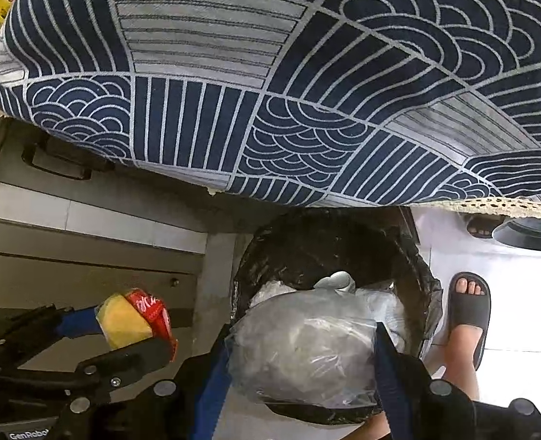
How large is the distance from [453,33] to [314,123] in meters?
0.11

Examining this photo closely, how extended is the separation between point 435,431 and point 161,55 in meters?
0.18

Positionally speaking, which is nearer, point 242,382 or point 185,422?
point 185,422

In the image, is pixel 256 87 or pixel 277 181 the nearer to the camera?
pixel 256 87

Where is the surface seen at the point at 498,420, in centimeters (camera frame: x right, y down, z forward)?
(5.9, 5.1, 4.7)

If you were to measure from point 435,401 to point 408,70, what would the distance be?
12.4 centimetres

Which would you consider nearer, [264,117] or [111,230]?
[264,117]

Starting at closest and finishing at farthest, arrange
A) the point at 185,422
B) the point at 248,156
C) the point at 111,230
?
1. the point at 185,422
2. the point at 248,156
3. the point at 111,230

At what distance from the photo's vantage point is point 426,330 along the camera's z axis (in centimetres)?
25.5

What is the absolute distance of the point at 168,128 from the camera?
0.18 metres

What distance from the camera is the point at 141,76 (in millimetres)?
142

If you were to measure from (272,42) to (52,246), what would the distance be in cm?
75.2

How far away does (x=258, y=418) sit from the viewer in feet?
2.91

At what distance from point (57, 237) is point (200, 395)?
0.76 m

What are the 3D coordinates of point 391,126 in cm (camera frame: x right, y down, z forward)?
(7.3, -6.0, 16.8)

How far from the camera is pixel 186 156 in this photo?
0.655 ft

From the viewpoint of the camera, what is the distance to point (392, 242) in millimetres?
302

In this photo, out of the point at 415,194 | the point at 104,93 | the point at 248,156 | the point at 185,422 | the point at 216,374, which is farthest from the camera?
the point at 415,194

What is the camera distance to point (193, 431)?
0.06 m

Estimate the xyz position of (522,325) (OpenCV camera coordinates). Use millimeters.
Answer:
(683, 265, 560)

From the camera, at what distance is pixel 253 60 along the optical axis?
129 millimetres

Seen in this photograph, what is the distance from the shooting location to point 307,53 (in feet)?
0.38

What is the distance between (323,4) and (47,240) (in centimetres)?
77.7
